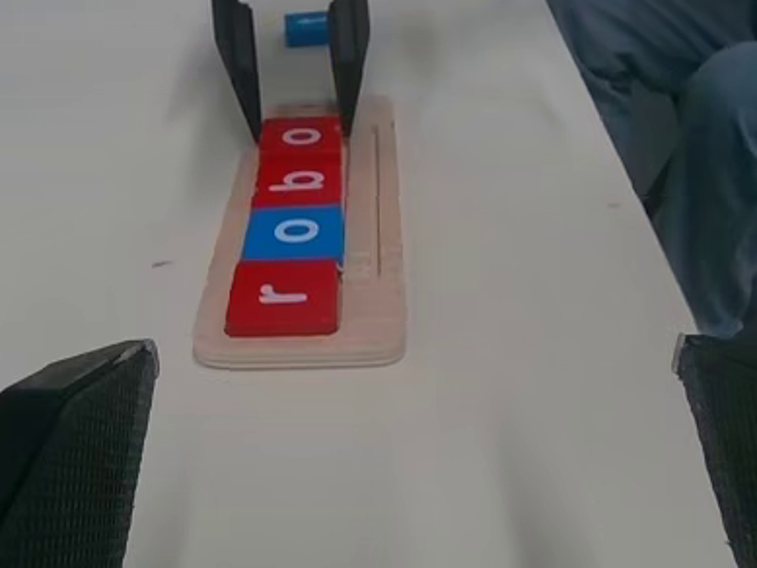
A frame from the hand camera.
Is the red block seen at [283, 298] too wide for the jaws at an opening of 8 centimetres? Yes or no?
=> No.
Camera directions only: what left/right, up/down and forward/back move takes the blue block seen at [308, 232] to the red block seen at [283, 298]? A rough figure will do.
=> Left: 1 centimetre; down: 2 centimetres; back: 3 centimetres.
